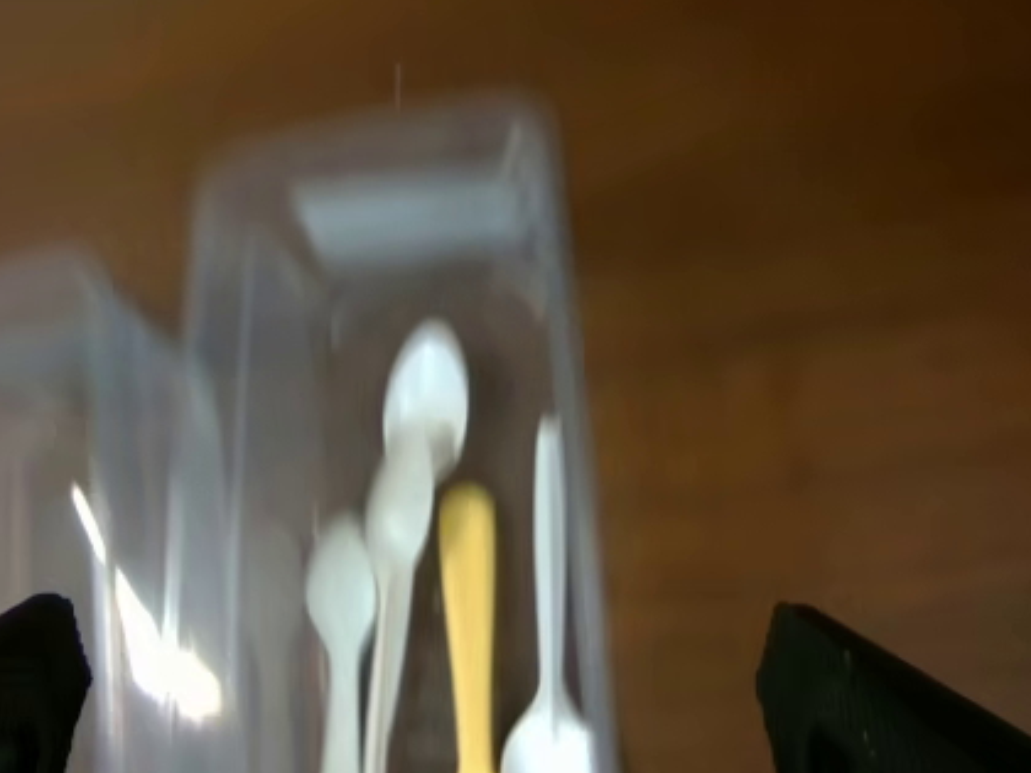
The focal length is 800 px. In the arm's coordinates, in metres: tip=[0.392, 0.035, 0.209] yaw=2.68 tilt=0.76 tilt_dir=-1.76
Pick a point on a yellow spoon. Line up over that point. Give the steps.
Yellow spoon: at (467, 546)
Going straight down, the gripper lands at: (569, 605)
Offset right in the picture ≈ -0.039 m
Offset up in the picture ≈ 0.022 m
Picture right, in the arm's axes = (cos(yaw), sin(yaw)) = (cos(2.68), sin(2.68)) = (-0.895, 0.445)
Picture up, in the arm's axes = (-sin(yaw), cos(yaw)) = (-0.445, -0.895)
Move = offset right × picture right + offset up × picture up = -0.039 × (-0.895, 0.445) + 0.022 × (-0.445, -0.895) = (0.025, -0.037) m
New position = tip + move = (0.392, 0.035) + (0.025, -0.037) = (0.417, -0.002) m
Length of the move = √(0.025² + (-0.037)²) = 0.045 m
Lined up before moving (within 0.02 m)? 0.045 ≥ 0.02, so no
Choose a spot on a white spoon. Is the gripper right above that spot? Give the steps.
White spoon: at (543, 749)
Going straight down, the gripper lands at: (569, 605)
Offset right in the picture ≈ -0.012 m
Offset up in the picture ≈ -0.051 m
Picture right, in the arm's axes = (cos(yaw), sin(yaw)) = (cos(2.68), sin(2.68)) = (-0.895, 0.445)
Picture up, in the arm's axes = (-sin(yaw), cos(yaw)) = (-0.445, -0.895)
Move = offset right × picture right + offset up × picture up = -0.012 × (-0.895, 0.445) + (-0.051) × (-0.445, -0.895) = (0.033, 0.040) m
New position = tip + move = (0.392, 0.035) + (0.033, 0.040) = (0.425, 0.075) m
Length of the move = √(0.033² + 0.040²) = 0.052 m
Lined up (within 0.02 m)? 0.052 ≥ 0.02, so no
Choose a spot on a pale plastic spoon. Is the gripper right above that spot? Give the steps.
Pale plastic spoon: at (430, 381)
Going straight down, the gripper lands at: (569, 605)
Offset right in the picture ≈ -0.052 m
Offset up in the picture ≈ 0.089 m
Picture right, in the arm's axes = (cos(yaw), sin(yaw)) = (cos(2.68), sin(2.68)) = (-0.895, 0.445)
Picture up, in the arm's axes = (-sin(yaw), cos(yaw)) = (-0.445, -0.895)
Move = offset right × picture right + offset up × picture up = -0.052 × (-0.895, 0.445) + 0.089 × (-0.445, -0.895) = (0.007, -0.103) m
New position = tip + move = (0.392, 0.035) + (0.007, -0.103) = (0.399, -0.068) m
Length of the move = √(0.007² + (-0.103)²) = 0.103 m
Lined up (within 0.02 m)? 0.103 ≥ 0.02, so no
